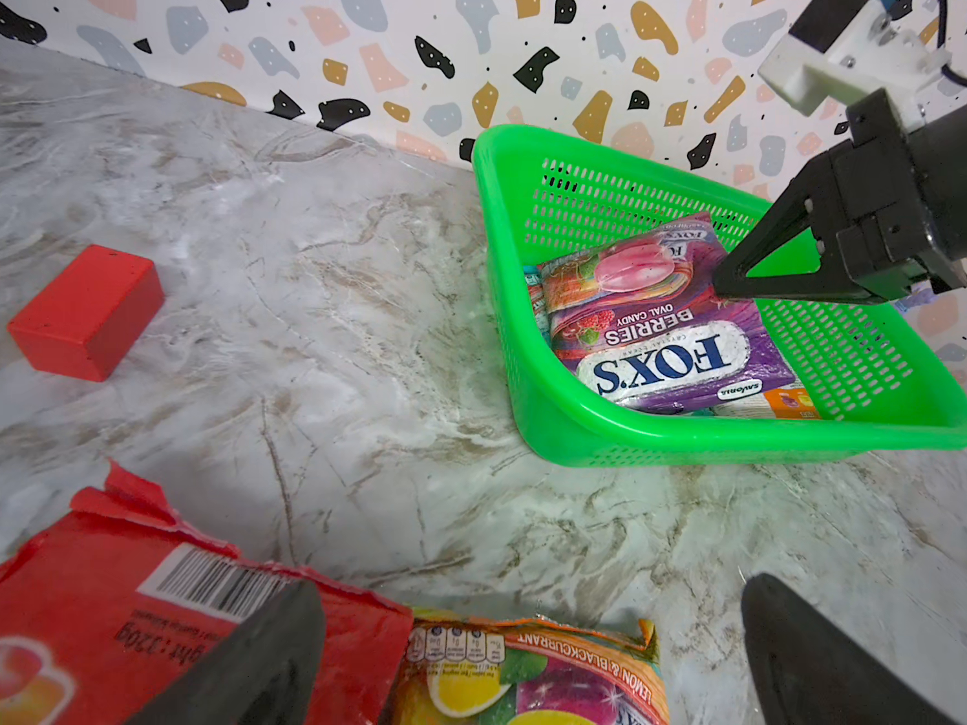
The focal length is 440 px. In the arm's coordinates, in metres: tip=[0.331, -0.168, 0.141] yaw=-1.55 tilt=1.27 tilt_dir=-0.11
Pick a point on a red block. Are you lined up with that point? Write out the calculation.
Red block: pixel (79, 325)
Spot straight below the gripper: (429, 688)
Gap right in the picture ≈ -0.177 m
Gap up in the picture ≈ 0.114 m
Picture right, in the arm's axes = (cos(yaw), sin(yaw)) = (cos(-1.55), sin(-1.55)) = (0.021, -1.000)
Picture up, in the arm's axes = (-sin(yaw), cos(yaw)) = (1.000, 0.021)
Move = gap right · picture right + gap up · picture up = -0.177 · (0.021, -1.000) + 0.114 · (1.000, 0.021) = (0.110, 0.179) m
New position = tip + move = (0.331, -0.168) + (0.110, 0.179) = (0.441, 0.011) m
Length of the move = √(0.110² + 0.179²) = 0.210 m
Lined up (within 0.02 m)? 0.210 ≥ 0.02, so no
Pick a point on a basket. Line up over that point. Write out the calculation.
Basket: pixel (570, 196)
Spot straight below the gripper: (429, 688)
Gap right in the picture ≈ 0.057 m
Gap up in the picture ≈ 0.312 m
Picture right, in the arm's axes = (cos(yaw), sin(yaw)) = (cos(-1.55), sin(-1.55)) = (0.021, -1.000)
Picture up, in the arm's axes = (-sin(yaw), cos(yaw)) = (1.000, 0.021)
Move = gap right · picture right + gap up · picture up = 0.057 · (0.021, -1.000) + 0.312 · (1.000, 0.021) = (0.313, -0.050) m
New position = tip + move = (0.331, -0.168) + (0.313, -0.050) = (0.644, -0.218) m
Length of the move = √(0.313² + (-0.050)²) = 0.317 m
Lined up to begin with (within 0.02 m)? 0.317 ≥ 0.02, so no
